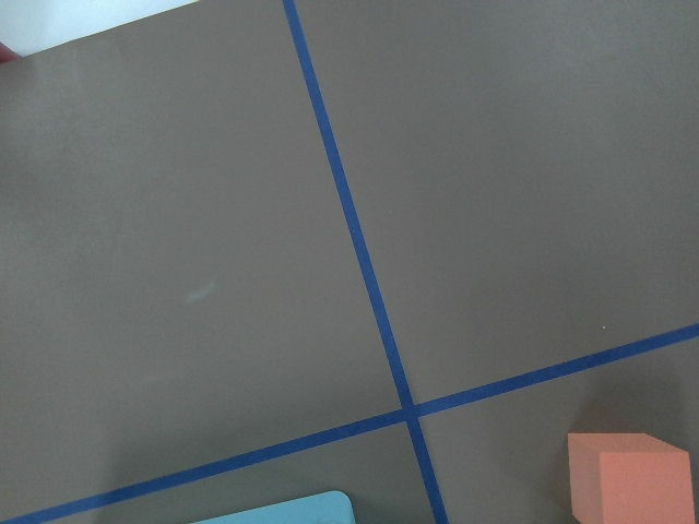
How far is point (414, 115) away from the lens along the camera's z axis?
1.428 feet

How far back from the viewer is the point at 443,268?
420mm

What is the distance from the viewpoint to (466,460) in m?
0.403

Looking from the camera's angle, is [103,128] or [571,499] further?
[103,128]

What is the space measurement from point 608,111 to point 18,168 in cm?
51.5

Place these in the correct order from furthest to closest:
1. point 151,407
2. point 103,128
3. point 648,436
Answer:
point 103,128 → point 151,407 → point 648,436

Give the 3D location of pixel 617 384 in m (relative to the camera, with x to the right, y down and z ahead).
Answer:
(0.214, 0.096, 0.404)

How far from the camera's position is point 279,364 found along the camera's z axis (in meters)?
0.418

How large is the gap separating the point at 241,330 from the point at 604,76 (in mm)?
375

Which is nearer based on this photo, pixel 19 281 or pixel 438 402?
pixel 438 402

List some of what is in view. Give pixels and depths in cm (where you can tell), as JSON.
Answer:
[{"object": "turquoise bin", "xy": [284, 511]}, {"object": "orange cube", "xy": [629, 478], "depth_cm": 33.9}]

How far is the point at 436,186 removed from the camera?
0.428m

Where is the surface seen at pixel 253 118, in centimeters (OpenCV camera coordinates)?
(-8.3, -12.7, 44.1)

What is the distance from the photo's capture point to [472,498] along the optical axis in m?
0.400

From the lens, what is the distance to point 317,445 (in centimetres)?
40.9

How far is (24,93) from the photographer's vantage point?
454mm

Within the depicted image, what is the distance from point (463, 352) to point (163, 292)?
0.837 ft

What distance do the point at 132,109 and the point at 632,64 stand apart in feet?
1.427
